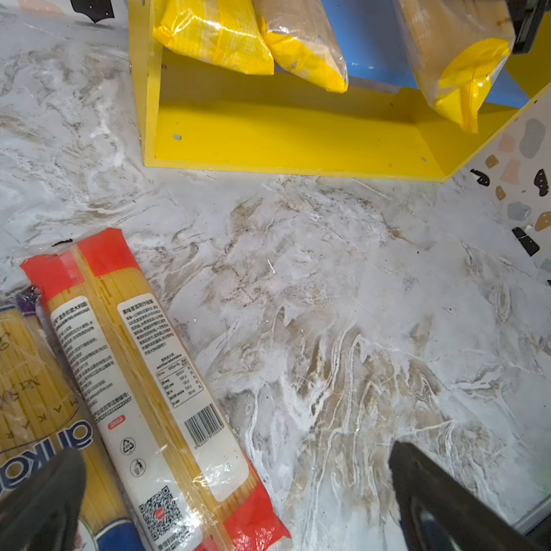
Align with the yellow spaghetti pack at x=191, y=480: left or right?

left

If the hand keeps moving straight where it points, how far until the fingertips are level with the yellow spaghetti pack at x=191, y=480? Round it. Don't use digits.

three inches

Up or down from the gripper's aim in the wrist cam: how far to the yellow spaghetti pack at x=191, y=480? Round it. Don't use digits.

five inches down

